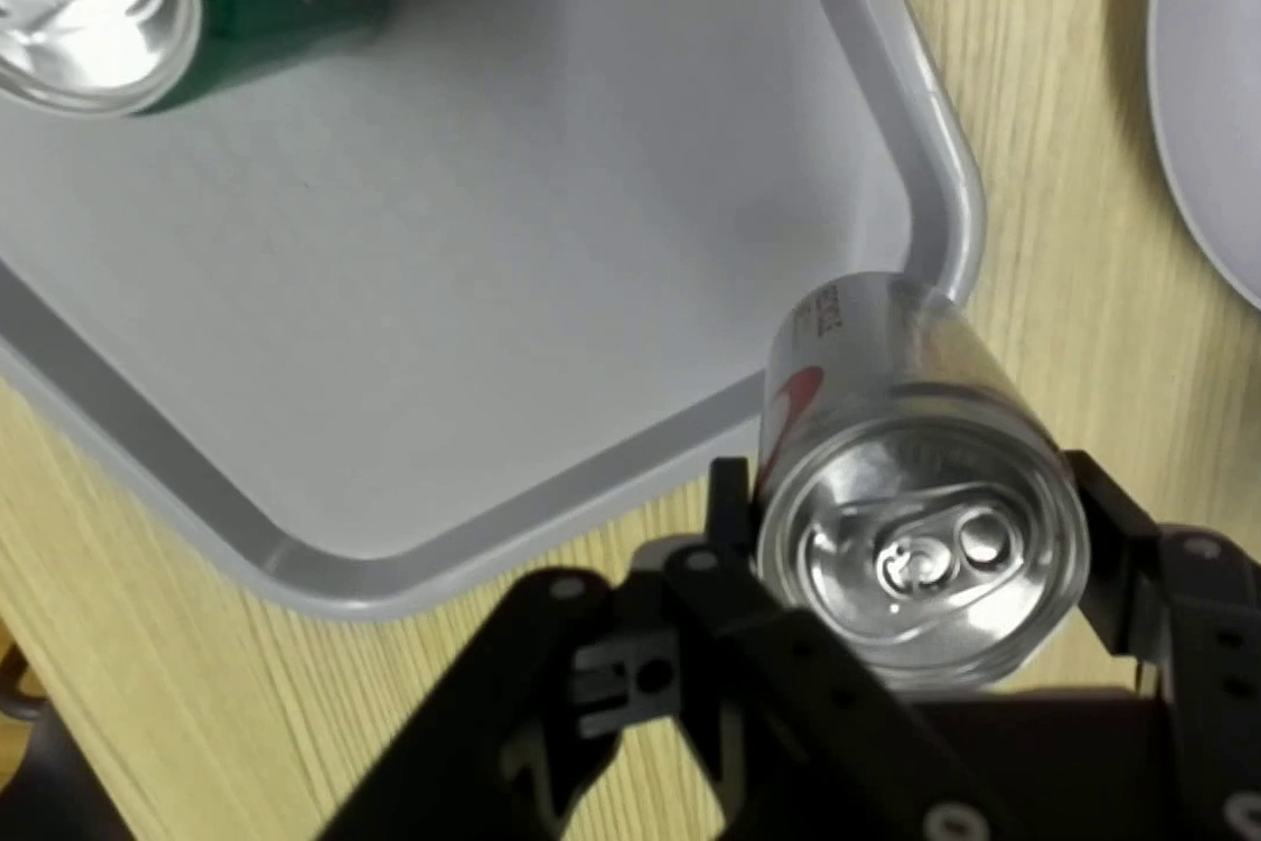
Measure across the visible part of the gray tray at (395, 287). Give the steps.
Real span ≈ 31.6 cm
Edges: (31, 396), (976, 172)
Span in pixels = sqrt((976 - 31)^2 + (396 - 172)^2) = 971 px
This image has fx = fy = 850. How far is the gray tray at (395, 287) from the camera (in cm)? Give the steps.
Distance from the camera = focal length * real span / span in pixels = 850 * 31.6 / 971 = 27.7 cm
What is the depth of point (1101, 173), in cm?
27.9
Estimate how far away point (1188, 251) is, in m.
0.293
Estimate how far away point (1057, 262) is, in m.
0.293
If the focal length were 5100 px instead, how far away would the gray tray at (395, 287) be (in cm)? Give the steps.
Distance from the camera = focal length * real span / span in pixels = 5100 * 31.6 / 971 = 166.0 cm
